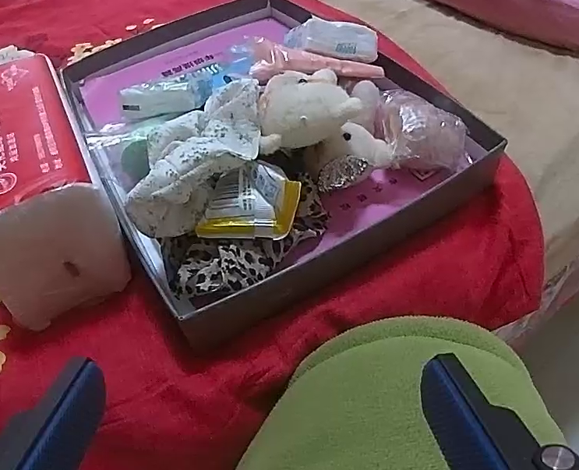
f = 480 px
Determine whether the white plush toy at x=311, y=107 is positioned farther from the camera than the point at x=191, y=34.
No

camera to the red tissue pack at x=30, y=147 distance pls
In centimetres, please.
Around 22.8cm

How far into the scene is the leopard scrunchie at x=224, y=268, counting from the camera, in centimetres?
Around 23.7cm

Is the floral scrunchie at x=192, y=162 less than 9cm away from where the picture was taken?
No

